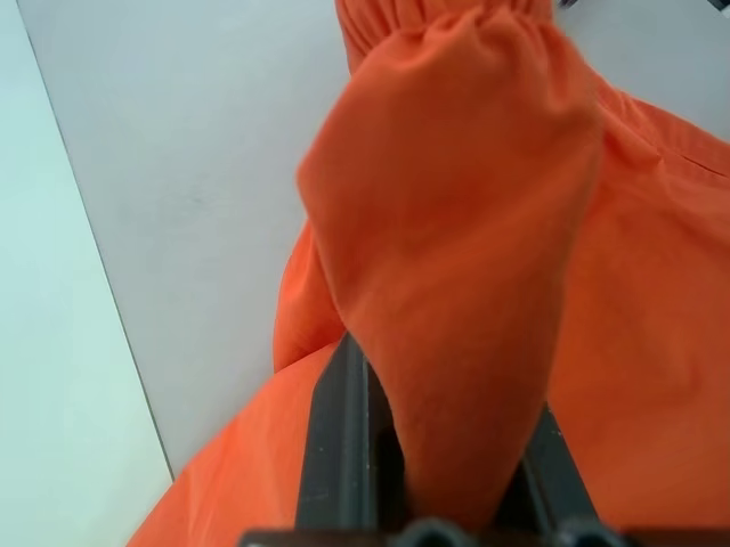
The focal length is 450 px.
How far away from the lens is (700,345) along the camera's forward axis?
0.174m

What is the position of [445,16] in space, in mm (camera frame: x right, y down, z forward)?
(12, -39, 67)

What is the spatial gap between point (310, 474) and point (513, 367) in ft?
0.106

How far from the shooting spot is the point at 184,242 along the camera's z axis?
0.251 meters

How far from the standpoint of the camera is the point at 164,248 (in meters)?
0.252

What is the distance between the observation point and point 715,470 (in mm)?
163

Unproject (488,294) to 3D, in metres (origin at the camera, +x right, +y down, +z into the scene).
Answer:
(0.018, 0.003, 0.064)

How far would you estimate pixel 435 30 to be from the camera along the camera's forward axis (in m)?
0.067

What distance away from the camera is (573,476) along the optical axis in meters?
0.061

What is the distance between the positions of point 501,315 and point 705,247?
163 mm

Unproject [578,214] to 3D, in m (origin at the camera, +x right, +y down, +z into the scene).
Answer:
(0.033, -0.009, 0.068)

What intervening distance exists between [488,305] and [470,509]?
2.9 centimetres

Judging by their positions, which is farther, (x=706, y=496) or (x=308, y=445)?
(x=706, y=496)

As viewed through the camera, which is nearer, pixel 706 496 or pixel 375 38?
pixel 375 38

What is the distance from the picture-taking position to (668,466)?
0.164m

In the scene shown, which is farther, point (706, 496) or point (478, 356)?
point (706, 496)

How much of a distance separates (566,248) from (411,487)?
42mm

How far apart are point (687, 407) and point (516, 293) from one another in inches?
6.06

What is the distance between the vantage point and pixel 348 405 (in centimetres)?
6.5

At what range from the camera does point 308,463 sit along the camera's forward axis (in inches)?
2.41
